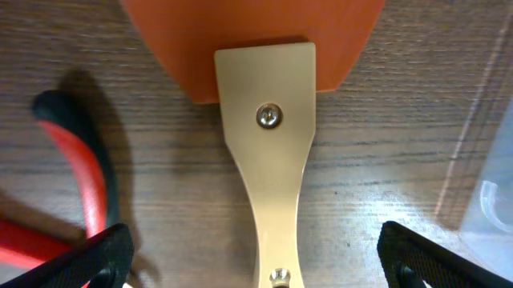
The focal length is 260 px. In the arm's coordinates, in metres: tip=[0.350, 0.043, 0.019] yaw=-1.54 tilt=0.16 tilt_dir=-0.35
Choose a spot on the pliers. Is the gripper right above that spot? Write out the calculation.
Pliers: at (29, 247)
Where the gripper would land: (253, 216)
Offset right in the picture ≈ -0.098 m
Offset up in the picture ≈ -0.017 m
Picture right, in the arm's axes = (cos(yaw), sin(yaw)) = (cos(-1.54), sin(-1.54)) = (0.031, -1.000)
Picture up, in the arm's axes = (-sin(yaw), cos(yaw)) = (1.000, 0.031)
Move = offset right × picture right + offset up × picture up = -0.098 × (0.031, -1.000) + (-0.017) × (1.000, 0.031) = (-0.020, 0.097) m
New position = tip + move = (0.350, 0.043) + (-0.020, 0.097) = (0.330, 0.140) m
Length of the move = √((-0.020)² + 0.097²) = 0.099 m
Lined up (within 0.02 m)? 0.099 ≥ 0.02, so no
